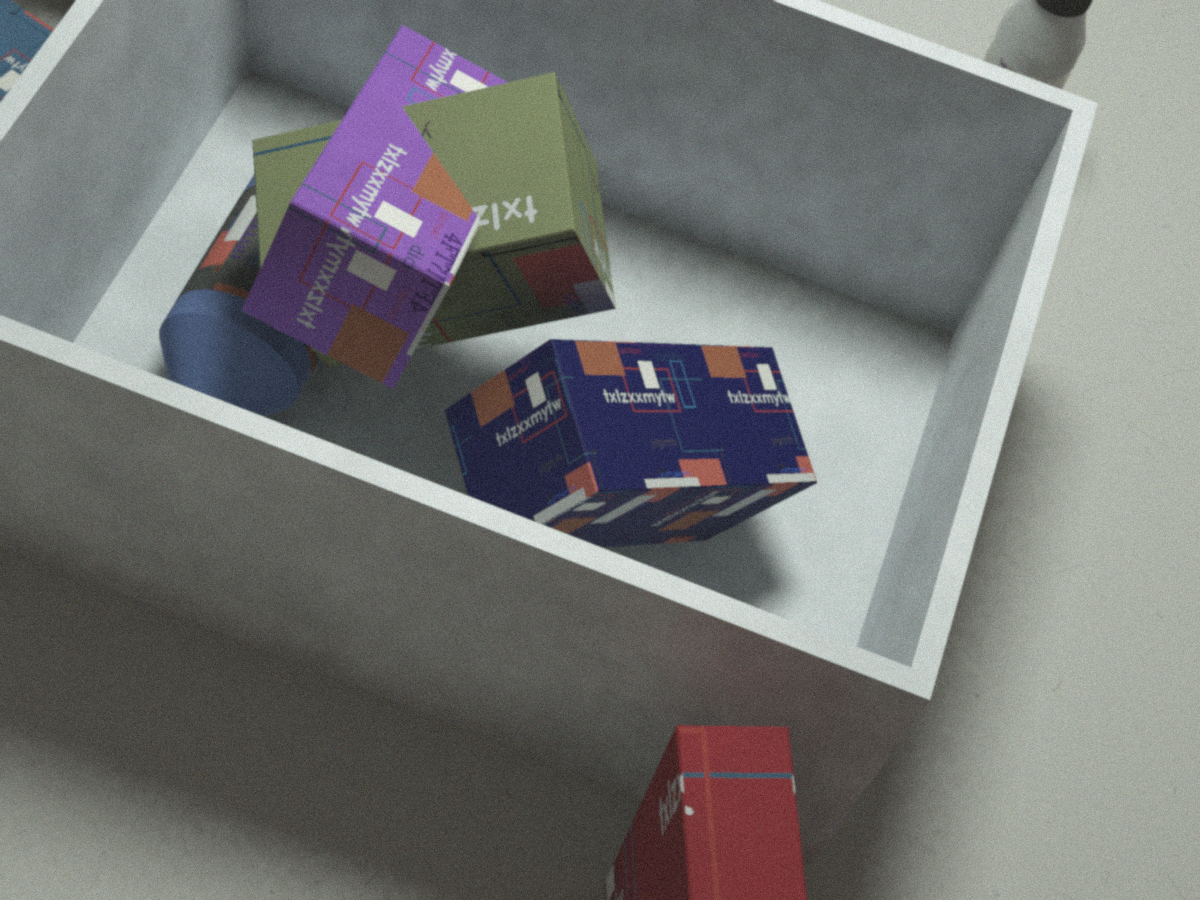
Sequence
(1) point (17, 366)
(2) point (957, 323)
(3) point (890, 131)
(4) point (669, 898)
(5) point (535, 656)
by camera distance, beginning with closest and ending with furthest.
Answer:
1. (4) point (669, 898)
2. (1) point (17, 366)
3. (5) point (535, 656)
4. (3) point (890, 131)
5. (2) point (957, 323)

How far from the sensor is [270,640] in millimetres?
789

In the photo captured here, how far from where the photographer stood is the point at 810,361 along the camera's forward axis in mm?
916

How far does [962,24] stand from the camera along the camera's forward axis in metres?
1.057

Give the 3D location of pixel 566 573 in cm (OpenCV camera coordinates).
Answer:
(-1.2, 4.3, 65.7)

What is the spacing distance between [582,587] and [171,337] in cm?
25.3

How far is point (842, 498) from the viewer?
878 millimetres

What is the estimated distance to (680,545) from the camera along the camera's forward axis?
0.852 m

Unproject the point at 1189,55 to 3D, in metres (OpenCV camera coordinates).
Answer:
(0.336, -0.225, 1.071)

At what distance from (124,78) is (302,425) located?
171 mm

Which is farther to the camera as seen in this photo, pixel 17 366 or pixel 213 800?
pixel 213 800

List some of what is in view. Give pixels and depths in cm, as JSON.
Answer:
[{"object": "box", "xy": [373, 222], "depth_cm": 70.1}]

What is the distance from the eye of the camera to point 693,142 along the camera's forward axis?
89.1 cm

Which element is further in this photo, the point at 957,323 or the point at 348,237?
the point at 957,323

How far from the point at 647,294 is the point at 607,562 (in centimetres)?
29.6

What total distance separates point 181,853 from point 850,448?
1.176 feet

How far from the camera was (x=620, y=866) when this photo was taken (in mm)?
731

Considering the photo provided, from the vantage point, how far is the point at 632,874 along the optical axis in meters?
0.704
